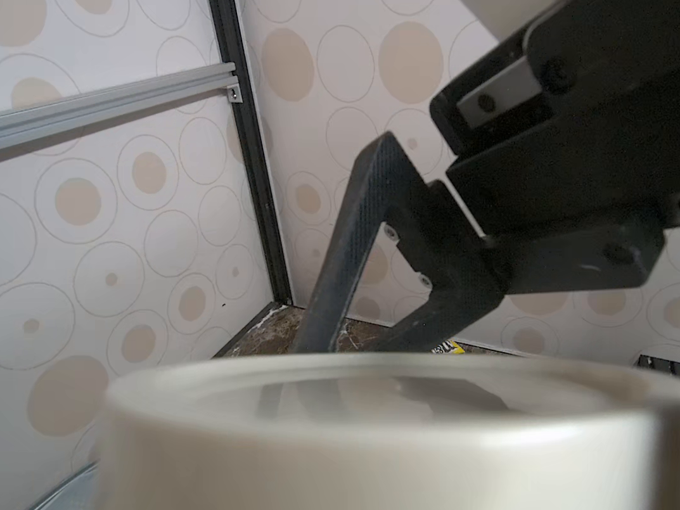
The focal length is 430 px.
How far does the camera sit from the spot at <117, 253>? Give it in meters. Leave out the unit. 0.671
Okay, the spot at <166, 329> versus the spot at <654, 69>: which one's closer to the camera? spot at <654, 69>
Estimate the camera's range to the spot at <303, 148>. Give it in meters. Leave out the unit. 0.821
